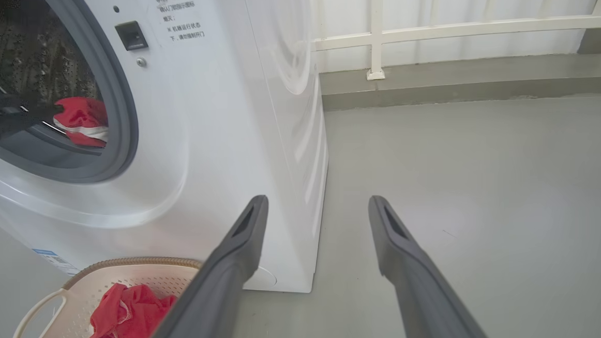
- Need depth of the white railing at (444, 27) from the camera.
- 100.8 cm
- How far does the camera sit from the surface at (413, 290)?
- 6.6 cm
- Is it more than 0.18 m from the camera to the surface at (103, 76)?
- yes
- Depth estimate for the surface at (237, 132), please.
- 25.9 cm
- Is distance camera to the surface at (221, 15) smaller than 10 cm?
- no
